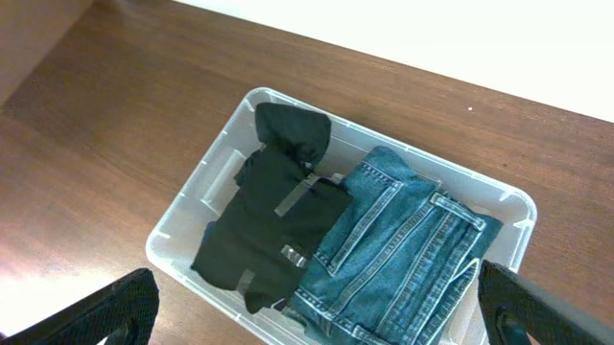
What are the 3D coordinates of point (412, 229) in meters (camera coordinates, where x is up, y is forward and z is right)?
(-0.070, 0.373, 0.129)

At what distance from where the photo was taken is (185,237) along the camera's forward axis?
435mm

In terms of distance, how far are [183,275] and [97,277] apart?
0.814 ft

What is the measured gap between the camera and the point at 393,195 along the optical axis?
0.39 metres

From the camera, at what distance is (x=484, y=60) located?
50.6 centimetres

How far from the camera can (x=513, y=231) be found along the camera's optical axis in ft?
1.13

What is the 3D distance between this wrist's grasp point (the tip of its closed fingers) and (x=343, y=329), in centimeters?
29.9

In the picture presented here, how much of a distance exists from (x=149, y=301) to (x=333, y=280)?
322 mm

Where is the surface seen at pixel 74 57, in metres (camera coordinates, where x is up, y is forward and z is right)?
(0.272, 0.732, -0.546)

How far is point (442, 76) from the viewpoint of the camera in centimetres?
57.2

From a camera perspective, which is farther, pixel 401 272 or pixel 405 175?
pixel 405 175

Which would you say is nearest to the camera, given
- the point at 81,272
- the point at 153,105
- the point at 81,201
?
the point at 81,272

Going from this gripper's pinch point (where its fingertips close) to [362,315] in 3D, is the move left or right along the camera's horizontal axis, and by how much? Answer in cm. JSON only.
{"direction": "right", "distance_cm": 6.7}

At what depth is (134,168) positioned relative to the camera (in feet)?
1.94

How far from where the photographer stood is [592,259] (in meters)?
0.43

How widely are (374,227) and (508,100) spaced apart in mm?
362

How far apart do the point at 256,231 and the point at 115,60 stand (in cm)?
59.8

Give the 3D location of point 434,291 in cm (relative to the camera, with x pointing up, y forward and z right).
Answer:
(-13.4, 34.4, 14.5)

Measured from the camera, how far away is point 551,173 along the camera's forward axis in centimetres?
48.0

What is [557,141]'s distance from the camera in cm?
49.8

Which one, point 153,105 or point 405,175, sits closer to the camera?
point 405,175

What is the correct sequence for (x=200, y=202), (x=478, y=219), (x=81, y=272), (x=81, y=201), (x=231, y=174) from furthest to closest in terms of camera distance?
(x=81, y=201) → (x=81, y=272) → (x=231, y=174) → (x=200, y=202) → (x=478, y=219)

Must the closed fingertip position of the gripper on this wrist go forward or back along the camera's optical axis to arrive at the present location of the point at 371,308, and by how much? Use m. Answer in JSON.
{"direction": "forward", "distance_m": 0.266}

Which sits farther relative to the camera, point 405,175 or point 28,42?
point 28,42

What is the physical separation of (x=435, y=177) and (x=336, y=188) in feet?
0.41

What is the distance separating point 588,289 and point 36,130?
101.9cm

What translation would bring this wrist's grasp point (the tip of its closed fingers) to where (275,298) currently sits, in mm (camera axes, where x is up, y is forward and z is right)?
(-118, 278, -34)
